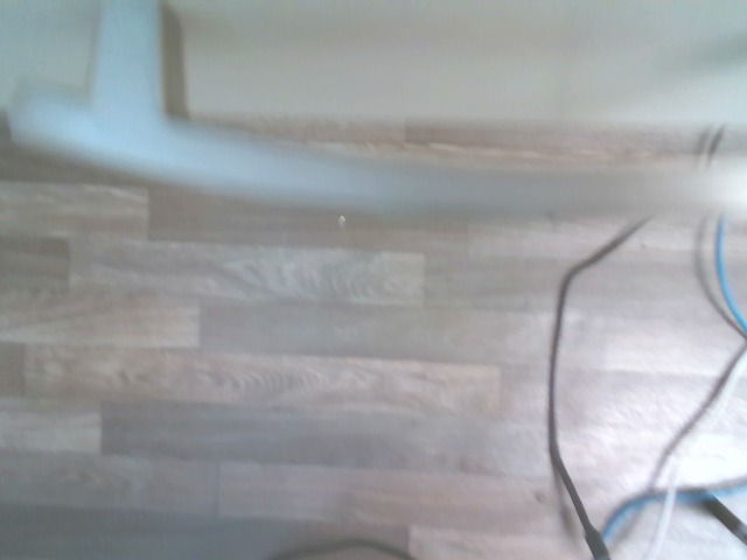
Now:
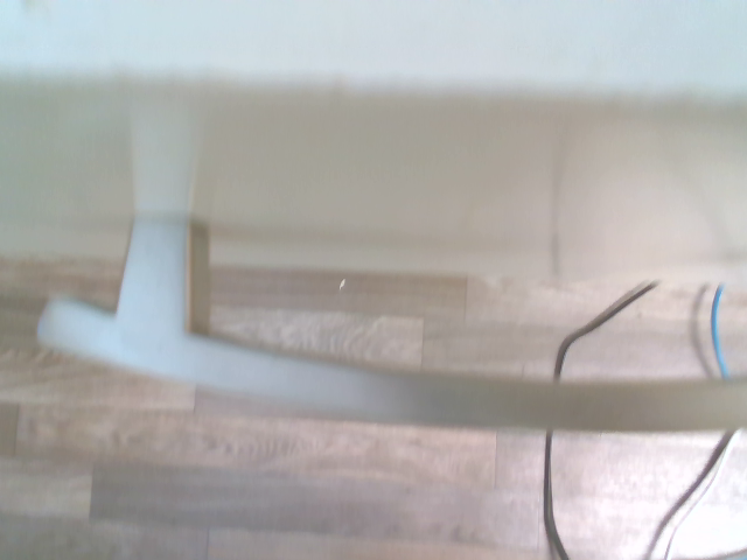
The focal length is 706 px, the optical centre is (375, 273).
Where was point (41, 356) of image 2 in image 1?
[44, 296]
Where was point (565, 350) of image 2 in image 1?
[568, 283]
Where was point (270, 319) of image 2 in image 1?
[272, 256]
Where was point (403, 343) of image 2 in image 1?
[406, 278]
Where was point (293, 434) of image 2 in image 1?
[298, 370]
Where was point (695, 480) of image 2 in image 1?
[698, 409]
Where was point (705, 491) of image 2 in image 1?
[709, 419]
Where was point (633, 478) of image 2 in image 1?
[636, 408]
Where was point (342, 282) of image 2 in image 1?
[340, 218]
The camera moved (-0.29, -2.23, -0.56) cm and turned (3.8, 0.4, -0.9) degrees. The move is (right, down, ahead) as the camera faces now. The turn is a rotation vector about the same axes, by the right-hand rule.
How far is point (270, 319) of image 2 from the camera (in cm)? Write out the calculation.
Match in image 1: (272, 256)
Lens distortion: small
Corrected for the turn = (272, 256) rotated by (-3.8, -0.4, 0.9) degrees = (267, 301)
Shift in y = 301 - 319 = -18 px
Pixels from centre = 301 - 273 = 28 px
Depth = (focal length * move down - pixels from centre * move ahead) / shift = (706 * (-2.23) - 28 * (-0.56)) / (-18) = (-1574.38 - (-15.68)) / (-18) = -1558.7 / (-18) = 86.6 cm
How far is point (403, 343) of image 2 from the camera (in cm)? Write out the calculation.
Match in image 1: (406, 278)
Lens distortion: small
Corrected for the turn = (406, 278) rotated by (-3.8, -0.4, 0.9) degrees = (401, 325)
Shift in y = 325 - 343 = -18 px
Pixels from centre = 325 - 273 = 52 px
Depth = (focal length * move down - pixels from centre * move ahead) / shift = (706 * (-2.23) - 52 * (-0.56)) / (-18) = (-1574.38 - (-29.12)) / (-18) = -1545.26 / (-18) = 85.8 cm
